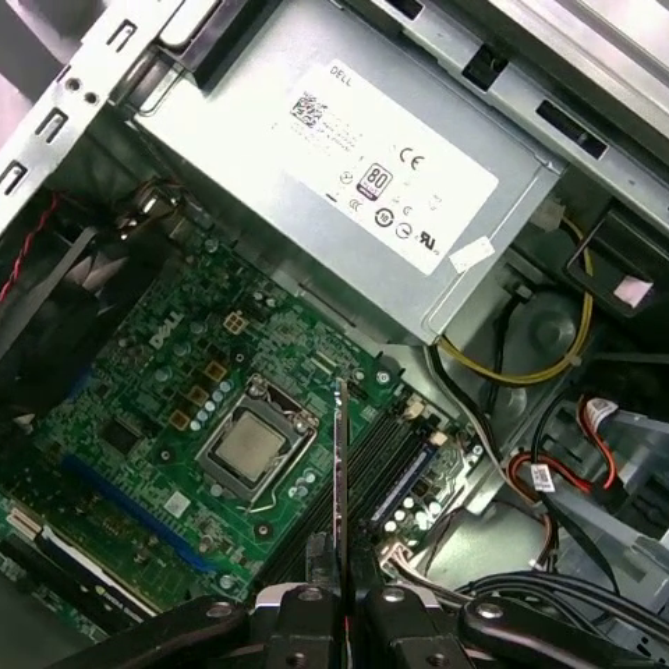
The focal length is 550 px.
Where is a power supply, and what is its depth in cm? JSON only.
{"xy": [392, 167], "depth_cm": 19.5}
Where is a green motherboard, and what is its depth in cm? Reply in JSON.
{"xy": [142, 378], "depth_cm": 33.7}
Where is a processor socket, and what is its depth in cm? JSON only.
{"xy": [248, 446], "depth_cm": 33.1}
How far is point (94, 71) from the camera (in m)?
0.182
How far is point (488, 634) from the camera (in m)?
0.095
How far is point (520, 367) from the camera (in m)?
0.346
